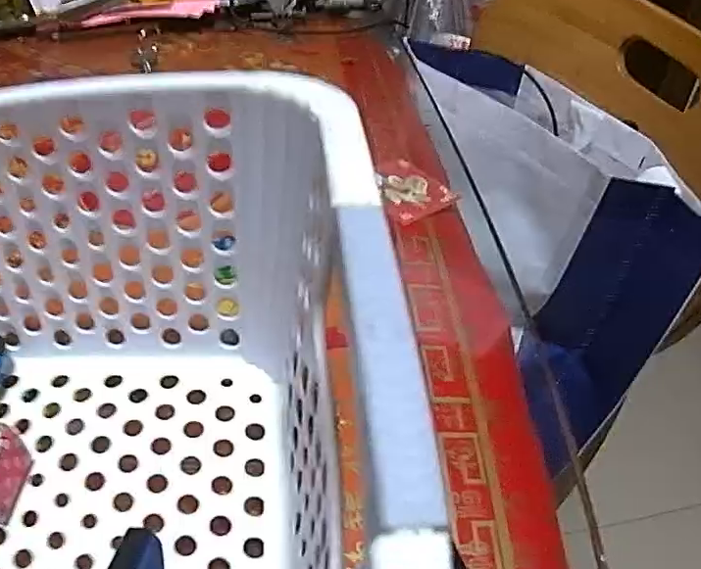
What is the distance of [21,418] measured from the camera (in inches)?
8.11

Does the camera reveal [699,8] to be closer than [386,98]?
No

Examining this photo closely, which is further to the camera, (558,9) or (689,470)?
(689,470)

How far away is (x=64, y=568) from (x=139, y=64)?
0.430 meters

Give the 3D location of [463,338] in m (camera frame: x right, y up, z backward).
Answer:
(0.053, -0.024, -0.281)

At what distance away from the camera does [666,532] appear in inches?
41.08

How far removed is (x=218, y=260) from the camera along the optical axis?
209 mm

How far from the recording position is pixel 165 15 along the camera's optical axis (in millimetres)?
528

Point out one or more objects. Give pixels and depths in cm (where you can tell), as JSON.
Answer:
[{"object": "white-blue paper bag", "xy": [569, 204], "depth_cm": 46.4}, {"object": "wooden chair", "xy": [656, 57]}, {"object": "table", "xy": [196, 47], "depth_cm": 50.9}, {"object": "white perforated basket", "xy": [352, 263], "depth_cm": 11.1}]

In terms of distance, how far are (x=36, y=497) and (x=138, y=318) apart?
0.080m

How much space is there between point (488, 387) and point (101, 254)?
0.172m

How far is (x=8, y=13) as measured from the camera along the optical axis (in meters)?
0.534

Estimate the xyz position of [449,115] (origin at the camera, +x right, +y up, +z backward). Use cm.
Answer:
(8.6, 14.8, -50.3)

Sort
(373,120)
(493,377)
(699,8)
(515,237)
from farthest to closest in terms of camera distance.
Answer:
(699,8), (515,237), (373,120), (493,377)

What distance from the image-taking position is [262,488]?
0.653 feet

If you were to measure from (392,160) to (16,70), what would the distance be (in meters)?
0.365

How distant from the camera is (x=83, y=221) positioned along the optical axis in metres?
0.196

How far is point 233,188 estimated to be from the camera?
19.2 centimetres
